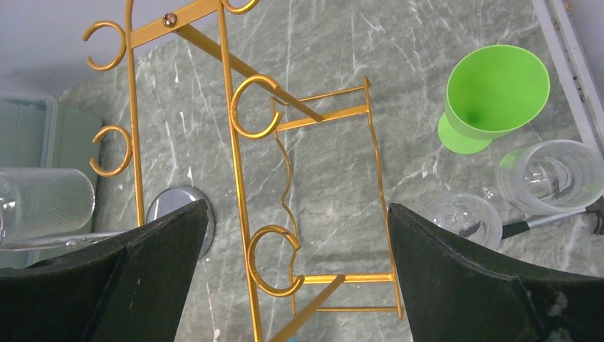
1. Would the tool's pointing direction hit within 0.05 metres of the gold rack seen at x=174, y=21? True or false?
False.
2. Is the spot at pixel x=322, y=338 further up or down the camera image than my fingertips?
Down.
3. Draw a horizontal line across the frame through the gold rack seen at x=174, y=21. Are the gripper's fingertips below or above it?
Below.
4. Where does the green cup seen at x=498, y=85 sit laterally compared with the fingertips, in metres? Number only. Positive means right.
+0.207
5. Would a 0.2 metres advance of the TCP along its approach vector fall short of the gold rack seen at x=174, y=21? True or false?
False.
